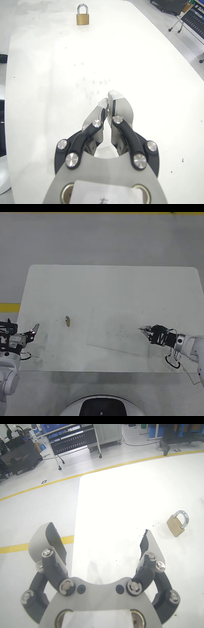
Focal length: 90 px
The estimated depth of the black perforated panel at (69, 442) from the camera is 2.0 meters.
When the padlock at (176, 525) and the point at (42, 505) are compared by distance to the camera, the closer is the padlock at (176, 525).
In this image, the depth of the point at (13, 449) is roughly 2.6 meters.
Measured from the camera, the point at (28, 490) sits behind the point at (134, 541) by 1.9 meters.
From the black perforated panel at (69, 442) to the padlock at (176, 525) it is 2.7 meters.
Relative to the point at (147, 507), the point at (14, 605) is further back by 0.5 meters.
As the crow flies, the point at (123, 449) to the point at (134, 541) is 2.9 meters.
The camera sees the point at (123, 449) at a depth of 2.3 meters.
